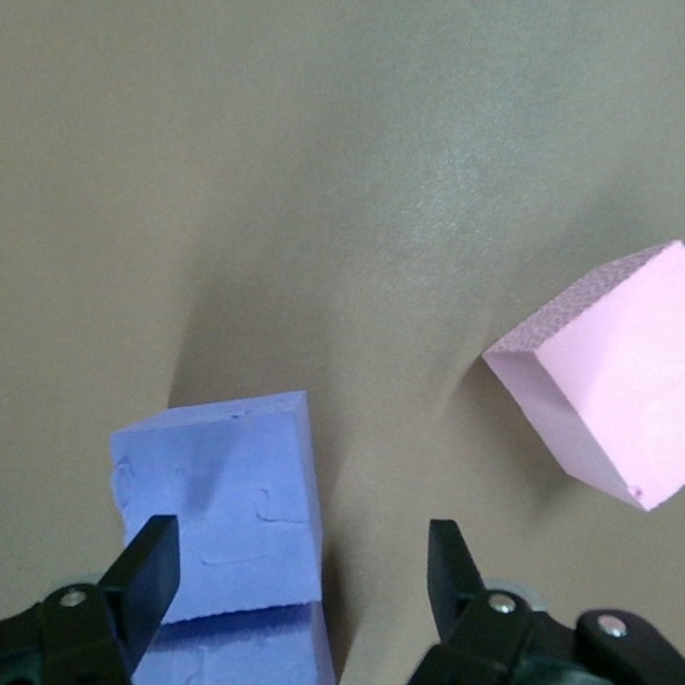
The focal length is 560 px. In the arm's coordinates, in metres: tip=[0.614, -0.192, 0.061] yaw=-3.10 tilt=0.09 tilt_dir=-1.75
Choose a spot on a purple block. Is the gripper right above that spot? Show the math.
Purple block: at (227, 467)
Where the gripper would land: (305, 547)
Offset right in the picture ~ -0.023 m
Offset up in the picture ~ 0.026 m
Picture right, in the arm's axes = (cos(yaw), sin(yaw)) = (cos(-3.10), sin(-3.10)) = (-0.999, -0.042)
Picture up, in the arm's axes = (-sin(yaw), cos(yaw)) = (0.042, -0.999)
Move = offset right * picture right + offset up * picture up = -0.023 * (-0.999, -0.042) + 0.026 * (0.042, -0.999) = (0.024, -0.025) m
Target = tip + move = (0.614, -0.192) + (0.024, -0.025) = (0.638, -0.217) m
Length of the move = sqrt(0.024**2 + (-0.025)**2) = 0.035 m
Lined up (within 0.02 m)? 0.035 >= 0.02, so no
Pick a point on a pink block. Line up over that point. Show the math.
Pink block: at (637, 374)
Where the gripper would land: (305, 547)
Offset right in the picture ~ 0.105 m
Offset up in the picture ~ 0.053 m
Picture right, in the arm's axes = (cos(yaw), sin(yaw)) = (cos(-3.10), sin(-3.10)) = (-0.999, -0.042)
Picture up, in the arm's axes = (-sin(yaw), cos(yaw)) = (0.042, -0.999)
Move = offset right * picture right + offset up * picture up = 0.105 * (-0.999, -0.042) + 0.053 * (0.042, -0.999) = (-0.103, -0.057) m
Target = tip + move = (0.614, -0.192) + (-0.103, -0.057) = (0.511, -0.249) m
Length of the move = sqrt((-0.103)**2 + (-0.057)**2) = 0.118 m
Lined up before the move (within 0.02 m)? 0.118 >= 0.02, so no
